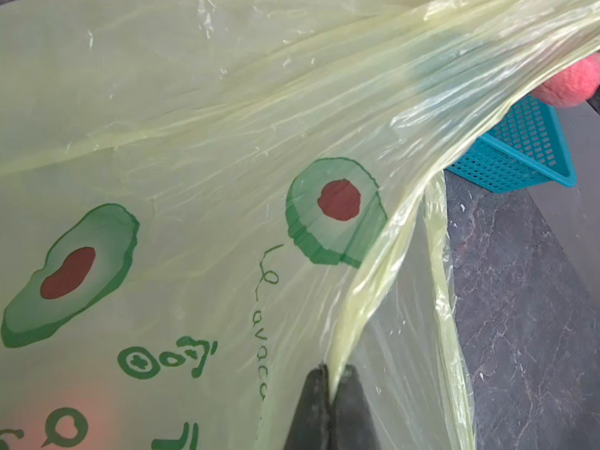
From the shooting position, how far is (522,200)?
0.651 m

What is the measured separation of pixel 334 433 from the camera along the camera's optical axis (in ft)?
0.271

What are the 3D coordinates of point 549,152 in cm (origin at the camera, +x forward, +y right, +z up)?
(57.8, 37.7, 10.3)

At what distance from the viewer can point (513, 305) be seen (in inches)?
21.25

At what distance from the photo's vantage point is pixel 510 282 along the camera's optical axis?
0.556 meters

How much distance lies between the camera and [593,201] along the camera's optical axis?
0.647 meters

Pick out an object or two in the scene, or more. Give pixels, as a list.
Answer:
- plastic bag [128, 101]

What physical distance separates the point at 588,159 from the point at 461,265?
0.328 m

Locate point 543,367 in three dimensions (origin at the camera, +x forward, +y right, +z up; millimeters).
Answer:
(521, 310, -166)

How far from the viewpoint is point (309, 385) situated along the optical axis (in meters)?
0.091

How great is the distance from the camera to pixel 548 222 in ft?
2.166

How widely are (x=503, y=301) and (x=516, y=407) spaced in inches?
4.60

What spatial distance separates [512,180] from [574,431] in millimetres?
299

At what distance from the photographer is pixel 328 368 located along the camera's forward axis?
93 millimetres
